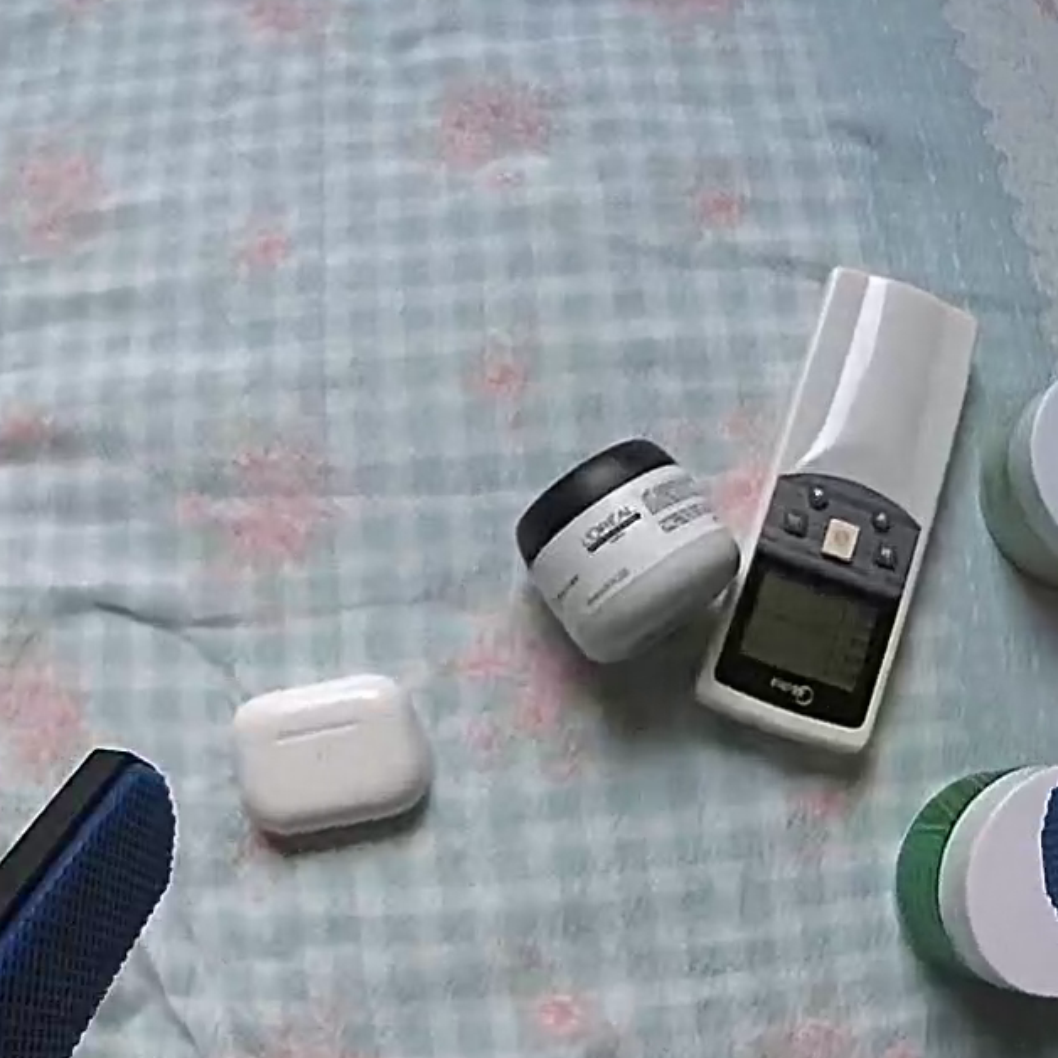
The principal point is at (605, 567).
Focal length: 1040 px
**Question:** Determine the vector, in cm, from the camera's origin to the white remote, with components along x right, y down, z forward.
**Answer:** (5.7, 5.3, 31.1)

